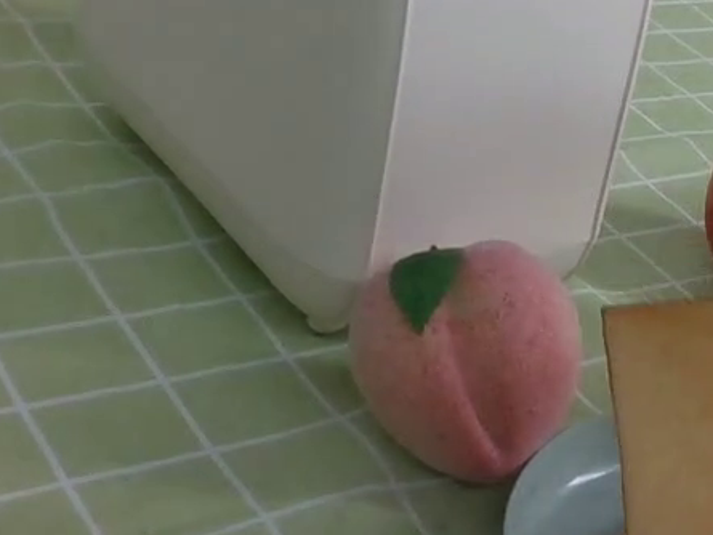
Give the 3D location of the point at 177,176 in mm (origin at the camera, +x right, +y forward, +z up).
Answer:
(-73, 600, 37)

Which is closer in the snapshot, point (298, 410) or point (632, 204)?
point (298, 410)

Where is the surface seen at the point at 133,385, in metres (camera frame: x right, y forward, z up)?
(-0.075, 0.500, -0.040)

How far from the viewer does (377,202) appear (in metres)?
0.488

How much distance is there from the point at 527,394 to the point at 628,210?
0.245 m

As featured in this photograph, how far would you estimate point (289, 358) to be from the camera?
531 millimetres

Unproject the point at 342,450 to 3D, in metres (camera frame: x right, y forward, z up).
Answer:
(-0.005, 0.489, -0.062)

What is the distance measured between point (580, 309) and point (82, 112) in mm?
239

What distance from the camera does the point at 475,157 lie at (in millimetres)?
503

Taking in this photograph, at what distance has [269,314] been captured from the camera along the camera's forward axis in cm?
55.3

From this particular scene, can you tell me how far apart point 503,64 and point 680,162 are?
278 mm

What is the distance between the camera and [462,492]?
0.481 m

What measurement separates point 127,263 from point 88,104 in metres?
0.131

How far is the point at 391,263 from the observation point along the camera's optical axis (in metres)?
0.503

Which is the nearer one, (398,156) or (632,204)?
(398,156)

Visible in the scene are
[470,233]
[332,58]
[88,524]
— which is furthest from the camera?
[470,233]

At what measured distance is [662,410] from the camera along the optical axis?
1.226ft

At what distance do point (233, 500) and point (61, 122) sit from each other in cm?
25.1

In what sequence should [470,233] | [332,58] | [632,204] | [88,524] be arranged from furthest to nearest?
[632,204] → [470,233] → [332,58] → [88,524]

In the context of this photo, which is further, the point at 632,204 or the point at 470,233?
the point at 632,204

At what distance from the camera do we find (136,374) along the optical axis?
1.659ft

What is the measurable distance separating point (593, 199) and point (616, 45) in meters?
0.064

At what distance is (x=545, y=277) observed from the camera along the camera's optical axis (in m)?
0.477
